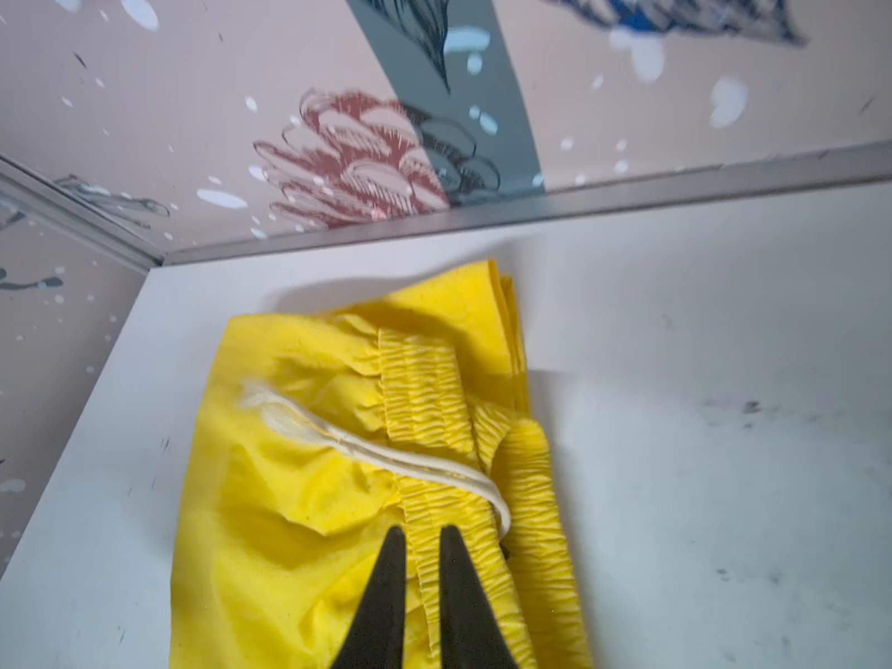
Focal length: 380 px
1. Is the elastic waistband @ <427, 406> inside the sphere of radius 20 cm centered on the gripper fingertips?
Yes.
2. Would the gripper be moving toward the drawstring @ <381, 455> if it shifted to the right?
No.
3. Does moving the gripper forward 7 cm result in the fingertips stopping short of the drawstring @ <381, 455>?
Yes.
